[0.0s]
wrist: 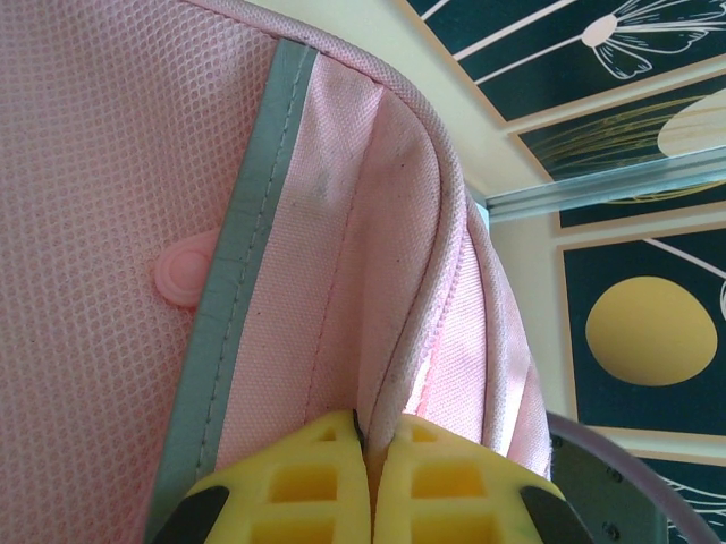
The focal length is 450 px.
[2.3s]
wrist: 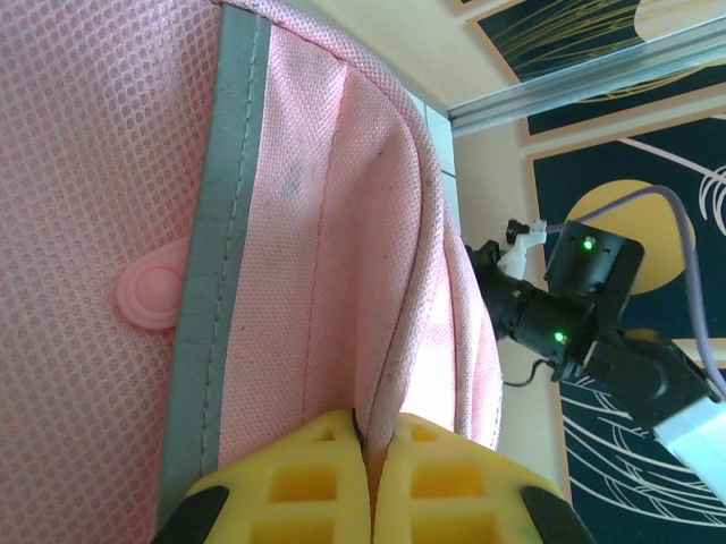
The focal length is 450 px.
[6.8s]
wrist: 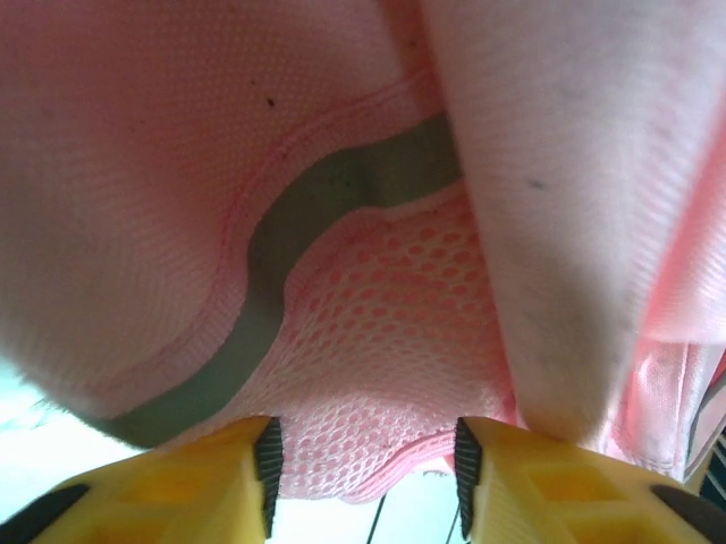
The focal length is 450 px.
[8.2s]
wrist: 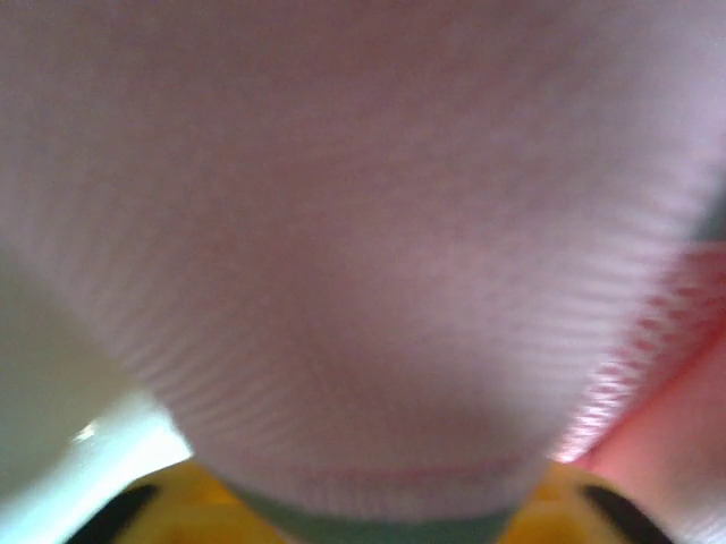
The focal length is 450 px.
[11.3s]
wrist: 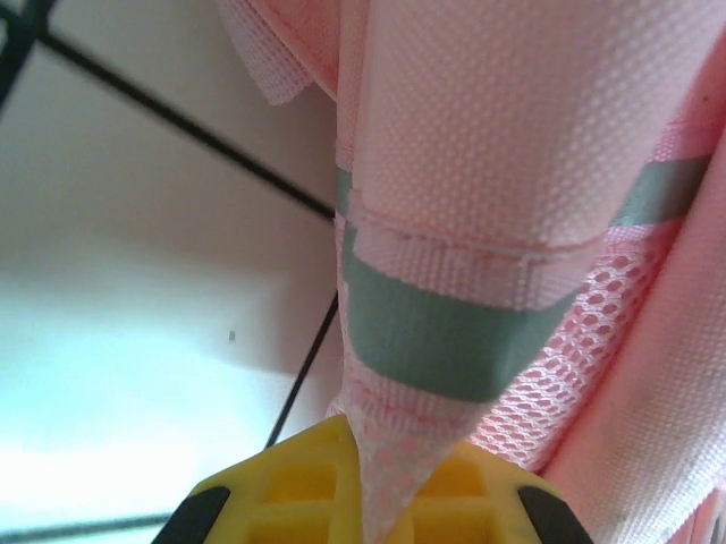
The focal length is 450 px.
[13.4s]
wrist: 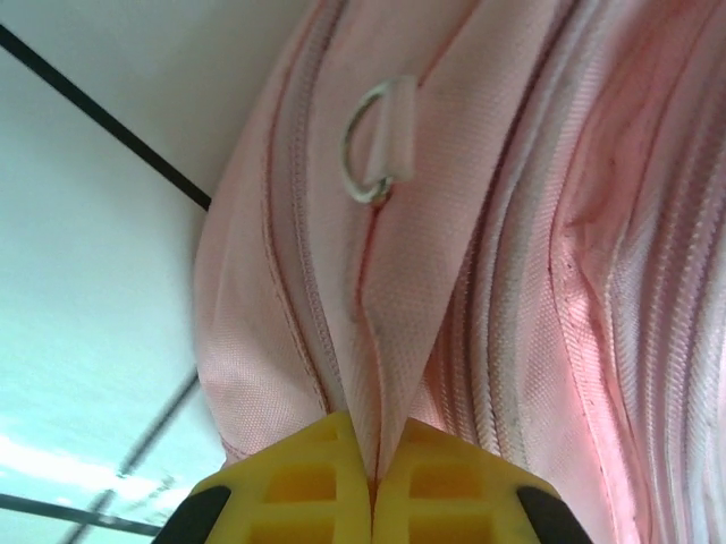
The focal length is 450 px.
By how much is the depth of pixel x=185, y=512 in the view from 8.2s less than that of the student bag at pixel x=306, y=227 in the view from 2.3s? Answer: 1.5 inches.
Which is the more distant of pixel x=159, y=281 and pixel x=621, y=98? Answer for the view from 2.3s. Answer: Pixel x=621, y=98.
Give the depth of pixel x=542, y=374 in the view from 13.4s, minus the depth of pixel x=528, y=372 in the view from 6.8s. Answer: 1.0 inches.
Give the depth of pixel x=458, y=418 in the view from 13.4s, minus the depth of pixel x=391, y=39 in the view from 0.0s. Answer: -13.7 inches.
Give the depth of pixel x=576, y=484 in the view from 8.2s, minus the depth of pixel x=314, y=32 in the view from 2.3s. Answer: -1.1 inches.
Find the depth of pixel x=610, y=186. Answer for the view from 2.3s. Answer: About 27.2 inches.
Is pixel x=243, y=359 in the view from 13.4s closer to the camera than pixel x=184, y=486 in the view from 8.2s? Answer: No.
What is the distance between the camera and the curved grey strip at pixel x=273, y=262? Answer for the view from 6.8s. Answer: About 3.3 inches.
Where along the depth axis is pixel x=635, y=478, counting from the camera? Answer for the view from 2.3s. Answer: About 26.2 inches.
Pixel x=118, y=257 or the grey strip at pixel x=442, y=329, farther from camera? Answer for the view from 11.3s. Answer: Pixel x=118, y=257.
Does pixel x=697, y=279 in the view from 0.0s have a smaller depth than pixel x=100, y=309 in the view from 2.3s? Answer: No.
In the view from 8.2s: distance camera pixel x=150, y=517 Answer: About 2.2 inches.
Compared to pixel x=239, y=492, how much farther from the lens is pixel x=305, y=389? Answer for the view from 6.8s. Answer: About 0.9 inches.
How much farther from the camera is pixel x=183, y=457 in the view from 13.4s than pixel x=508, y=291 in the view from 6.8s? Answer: 3.0 inches.
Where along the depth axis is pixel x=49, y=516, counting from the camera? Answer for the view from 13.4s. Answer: About 5.3 inches.
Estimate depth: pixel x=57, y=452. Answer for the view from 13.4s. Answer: About 5.1 inches.
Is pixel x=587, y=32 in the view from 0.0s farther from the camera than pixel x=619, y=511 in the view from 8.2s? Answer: Yes.
